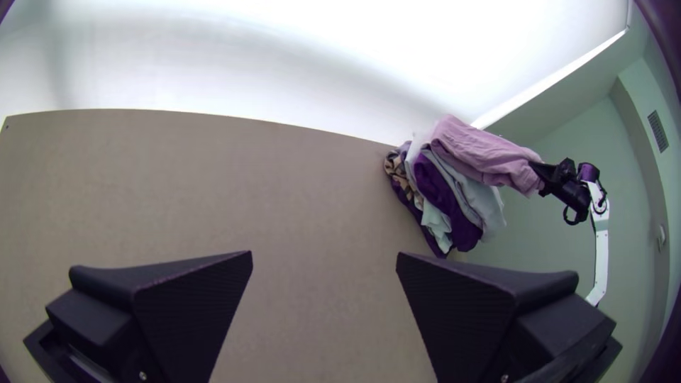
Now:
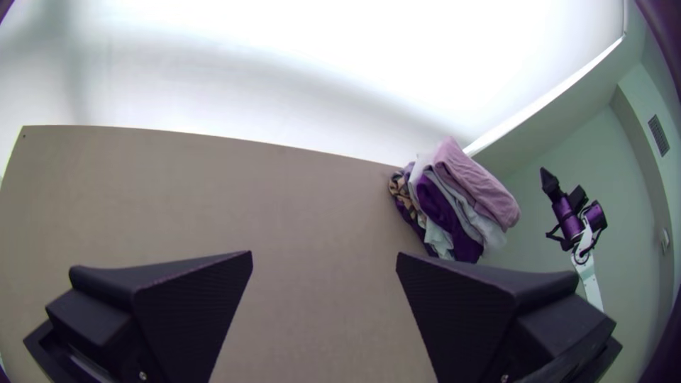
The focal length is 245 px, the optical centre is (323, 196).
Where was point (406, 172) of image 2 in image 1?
[403, 151]
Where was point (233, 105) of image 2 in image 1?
[222, 81]
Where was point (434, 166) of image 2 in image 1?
[432, 144]
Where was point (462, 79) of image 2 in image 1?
[461, 58]
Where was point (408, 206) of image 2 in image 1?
[405, 187]
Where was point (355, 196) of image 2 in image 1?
[349, 176]
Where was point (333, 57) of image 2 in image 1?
[328, 30]
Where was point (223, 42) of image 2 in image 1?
[211, 14]
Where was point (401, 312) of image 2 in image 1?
[398, 297]
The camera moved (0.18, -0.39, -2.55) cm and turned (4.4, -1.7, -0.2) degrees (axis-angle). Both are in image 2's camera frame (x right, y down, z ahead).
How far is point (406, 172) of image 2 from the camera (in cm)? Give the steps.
In image 1: (403, 151)
Lens distortion: small
Corrected for the turn = (403, 151) rotated by (-4.4, 1.7, 0.2) degrees = (410, 170)
Parallax in x = 410 - 406 = 4 px, too small to triangulate
Depth ≈ 59.0 cm
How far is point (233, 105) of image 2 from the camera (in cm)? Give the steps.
In image 1: (222, 81)
Lens distortion: too large to triangulate
Depth ≈ 45.6 cm
